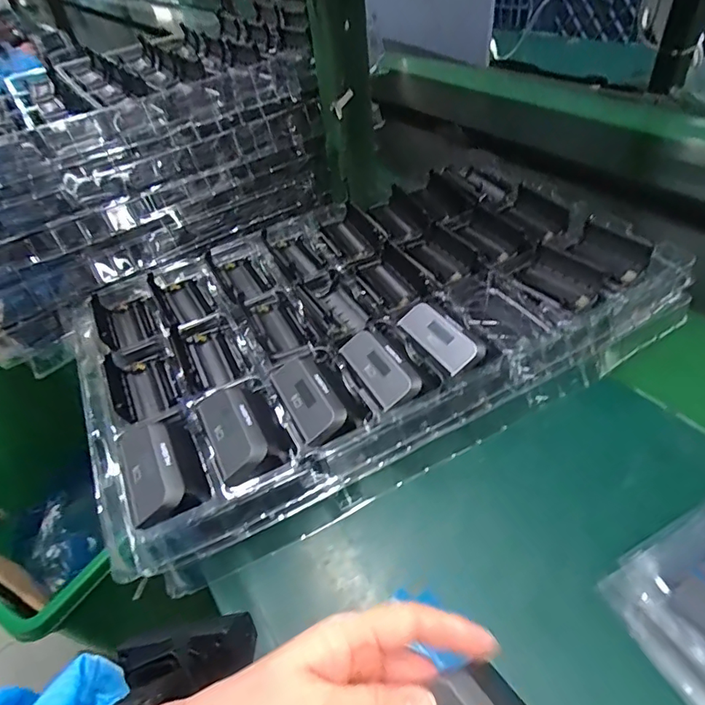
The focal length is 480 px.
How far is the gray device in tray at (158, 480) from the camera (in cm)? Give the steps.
Edge pixels: (142, 423), (173, 516)
Actual size ≈ 6.8 cm
Size in the image = √((173 - 142)² + (516 - 423)²) = 98 px
Distance = focal length · actual size / size in the image = 480 · 6.8 / 98 = 33.3 cm
